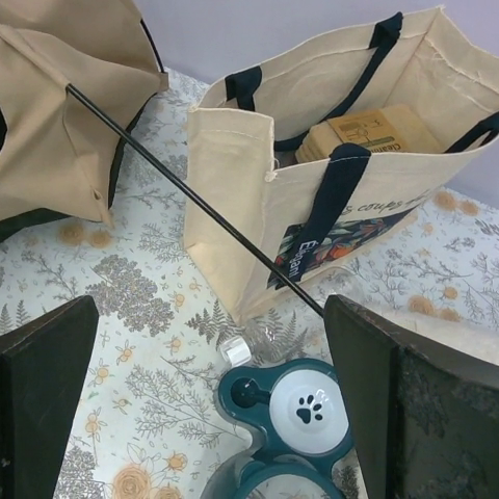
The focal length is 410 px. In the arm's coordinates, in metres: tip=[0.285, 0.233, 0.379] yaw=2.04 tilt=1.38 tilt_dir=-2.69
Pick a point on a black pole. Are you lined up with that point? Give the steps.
Black pole: pixel (73, 90)
Spot straight below the gripper: (193, 425)
Offset right in the picture ≈ -0.107 m
Offset up in the picture ≈ 0.228 m
Picture right, in the arm's axes = (cos(yaw), sin(yaw)) = (cos(2.04), sin(2.04)) = (-0.452, 0.892)
Picture up, in the arm's axes = (-sin(yaw), cos(yaw)) = (-0.892, -0.452)
Move = offset right × picture right + offset up × picture up = -0.107 × (-0.452, 0.892) + 0.228 × (-0.892, -0.452) = (-0.155, -0.199) m
New position = tip + move = (0.285, 0.233) + (-0.155, -0.199) = (0.130, 0.034) m
Length of the move = √((-0.155)² + (-0.199)²) = 0.252 m
Lined up (within 0.02 m)? 0.252 ≥ 0.02, so no
